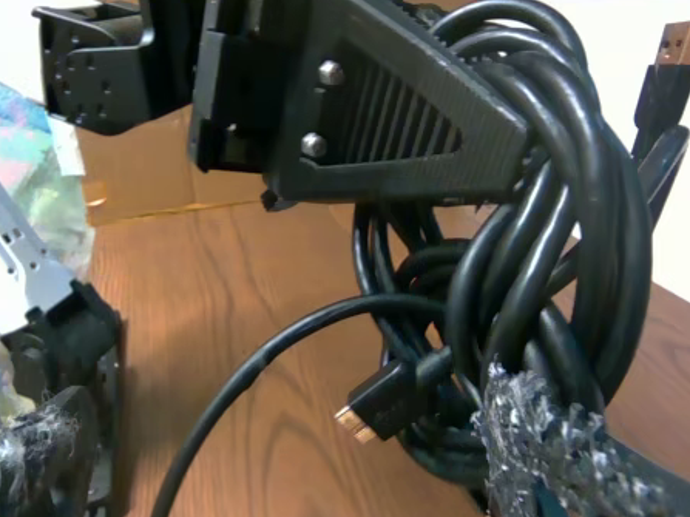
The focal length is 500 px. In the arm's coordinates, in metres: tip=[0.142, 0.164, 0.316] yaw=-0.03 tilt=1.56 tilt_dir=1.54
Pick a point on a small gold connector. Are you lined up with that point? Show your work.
Small gold connector: at (683, 33)
Spot straight below the gripper: below the image
Offset right in the image ≈ 0.125 m
Offset up in the image ≈ 0.093 m
Image right, in the arm's axes = (cos(yaw), sin(yaw)) = (cos(-0.03), sin(-0.03)) = (1.000, -0.030)
Image up, in the arm's axes = (-sin(yaw), cos(yaw)) = (0.030, 1.000)
Move = offset right · image right + offset up · image up = 0.125 · (1.000, -0.030) + 0.093 · (0.030, 1.000) = (0.128, 0.089) m
New position = tip + move = (0.142, 0.164) + (0.128, 0.089) = (0.270, 0.253) m
Distance to move = √(0.128² + 0.089²) = 0.156 m
Lined up (within 0.02 m)? 0.156 ≥ 0.02, so no
